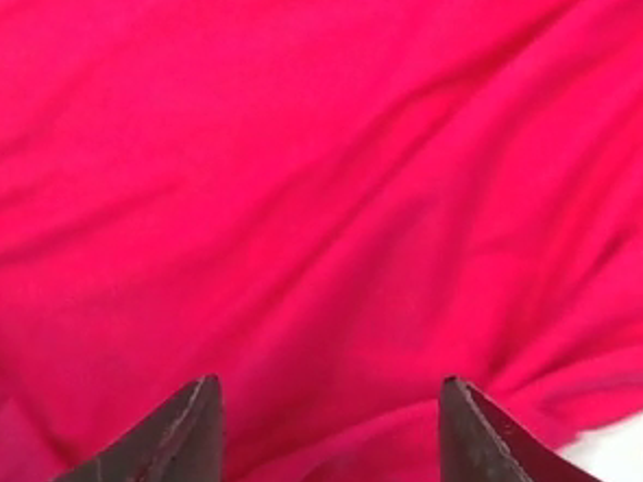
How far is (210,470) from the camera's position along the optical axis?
5.22 inches

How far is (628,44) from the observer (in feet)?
0.819

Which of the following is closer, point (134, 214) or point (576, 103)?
point (576, 103)

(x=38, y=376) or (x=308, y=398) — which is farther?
(x=38, y=376)

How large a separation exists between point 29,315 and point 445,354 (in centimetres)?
13.9

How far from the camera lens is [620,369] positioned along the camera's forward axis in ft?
0.777

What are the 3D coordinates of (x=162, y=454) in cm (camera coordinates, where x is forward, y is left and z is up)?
(10.5, 2.0, -2.6)

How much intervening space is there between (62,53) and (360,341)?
142mm

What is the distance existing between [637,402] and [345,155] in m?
0.114

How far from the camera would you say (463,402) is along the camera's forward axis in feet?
0.425

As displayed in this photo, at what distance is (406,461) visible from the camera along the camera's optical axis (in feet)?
0.773

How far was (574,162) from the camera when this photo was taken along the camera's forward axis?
25.0cm

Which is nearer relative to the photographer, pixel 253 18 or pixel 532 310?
pixel 532 310

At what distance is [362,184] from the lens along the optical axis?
26.6 centimetres

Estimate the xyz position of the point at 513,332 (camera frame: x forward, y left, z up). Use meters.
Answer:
(0.250, -0.056, -0.027)

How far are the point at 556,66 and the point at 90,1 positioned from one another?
0.156m

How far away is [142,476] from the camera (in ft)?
0.321

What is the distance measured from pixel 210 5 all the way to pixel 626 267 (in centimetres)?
15.6

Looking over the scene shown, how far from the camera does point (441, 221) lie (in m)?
0.247

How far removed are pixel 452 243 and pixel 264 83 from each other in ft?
0.271

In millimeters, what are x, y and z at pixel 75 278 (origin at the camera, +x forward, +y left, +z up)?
(286, 82, -13)
